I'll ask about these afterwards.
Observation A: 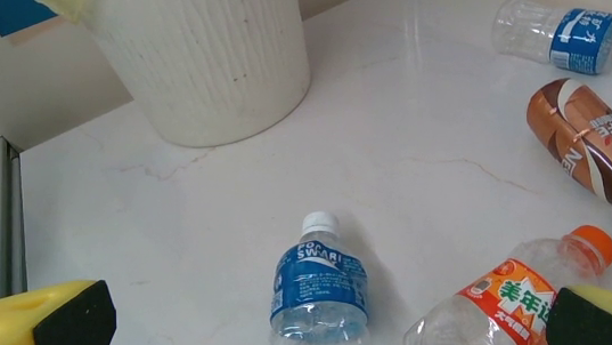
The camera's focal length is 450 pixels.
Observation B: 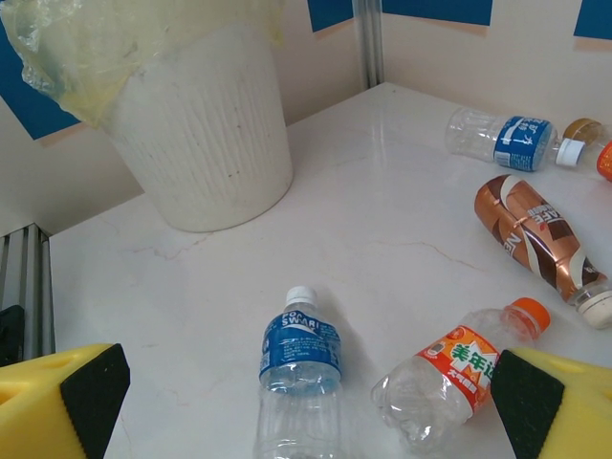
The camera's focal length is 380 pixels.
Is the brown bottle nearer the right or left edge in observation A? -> Right
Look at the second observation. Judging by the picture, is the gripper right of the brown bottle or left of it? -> Left
